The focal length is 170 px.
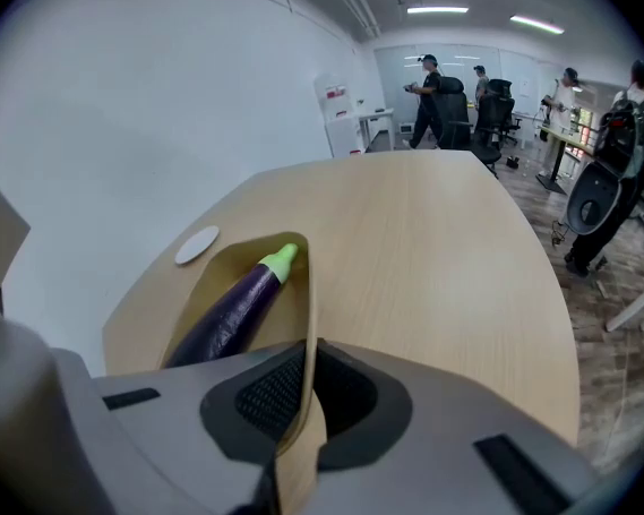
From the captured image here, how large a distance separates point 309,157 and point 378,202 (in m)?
1.19

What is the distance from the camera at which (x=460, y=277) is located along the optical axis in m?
0.18

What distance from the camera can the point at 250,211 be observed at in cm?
47.5

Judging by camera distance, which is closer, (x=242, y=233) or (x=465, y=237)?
(x=465, y=237)

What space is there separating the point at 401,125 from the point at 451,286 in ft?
15.97

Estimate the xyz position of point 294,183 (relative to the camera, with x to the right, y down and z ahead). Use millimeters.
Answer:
(-89, -244, 534)

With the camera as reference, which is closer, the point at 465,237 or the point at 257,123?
the point at 465,237

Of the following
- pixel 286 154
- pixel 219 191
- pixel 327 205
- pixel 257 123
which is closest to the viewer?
pixel 327 205

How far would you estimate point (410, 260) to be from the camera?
219 mm

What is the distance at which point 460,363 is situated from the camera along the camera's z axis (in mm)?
123

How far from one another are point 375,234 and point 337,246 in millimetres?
64

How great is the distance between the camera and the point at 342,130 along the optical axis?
1.40 metres

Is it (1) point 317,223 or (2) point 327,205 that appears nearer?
(1) point 317,223

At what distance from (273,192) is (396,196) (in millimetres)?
383

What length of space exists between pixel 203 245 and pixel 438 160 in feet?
2.36

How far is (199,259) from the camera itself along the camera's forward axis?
0.37m

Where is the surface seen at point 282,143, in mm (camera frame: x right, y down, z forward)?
(-257, -754, 979)

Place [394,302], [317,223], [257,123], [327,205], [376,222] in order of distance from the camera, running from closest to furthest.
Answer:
[394,302]
[376,222]
[317,223]
[327,205]
[257,123]

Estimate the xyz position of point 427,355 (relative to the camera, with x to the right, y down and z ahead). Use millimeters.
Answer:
(102, 95, 139)

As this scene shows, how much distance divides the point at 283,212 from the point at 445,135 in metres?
1.76

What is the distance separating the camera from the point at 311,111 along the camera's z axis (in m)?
1.19

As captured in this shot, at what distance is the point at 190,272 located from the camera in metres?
0.34

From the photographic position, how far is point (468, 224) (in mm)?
232
